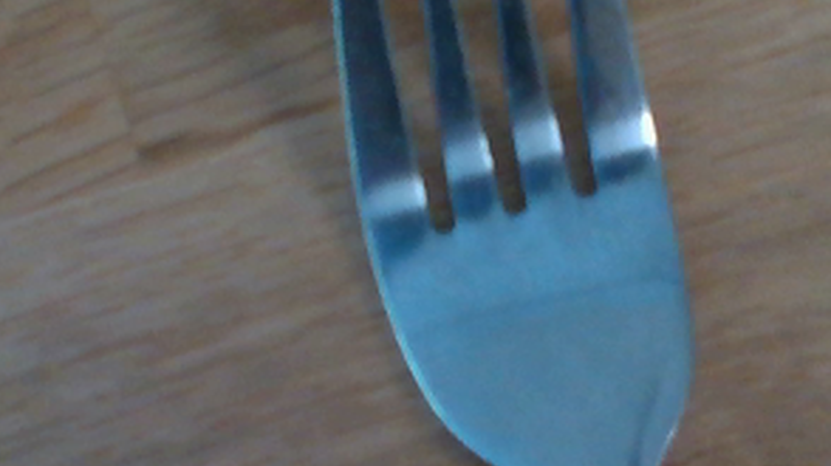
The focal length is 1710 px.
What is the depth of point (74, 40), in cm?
16.1
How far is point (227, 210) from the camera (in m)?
0.159
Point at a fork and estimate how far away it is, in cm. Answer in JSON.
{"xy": [541, 317], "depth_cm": 15.4}
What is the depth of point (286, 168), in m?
0.160
